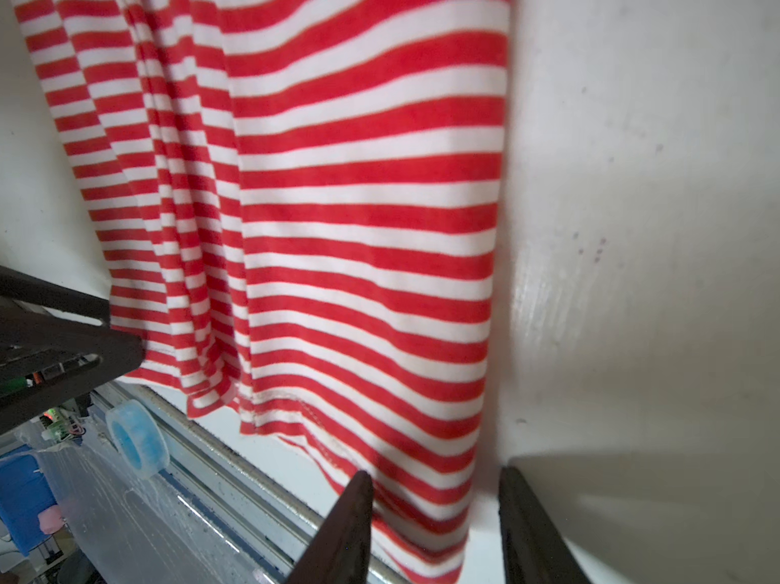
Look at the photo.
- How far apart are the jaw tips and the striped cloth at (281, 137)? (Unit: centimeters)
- Roughly 10 cm.
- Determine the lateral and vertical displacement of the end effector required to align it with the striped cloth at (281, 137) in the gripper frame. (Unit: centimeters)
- Left by 4 cm and up by 8 cm.
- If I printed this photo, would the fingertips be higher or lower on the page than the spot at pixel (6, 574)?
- Higher.
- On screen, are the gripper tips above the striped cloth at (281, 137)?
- No.
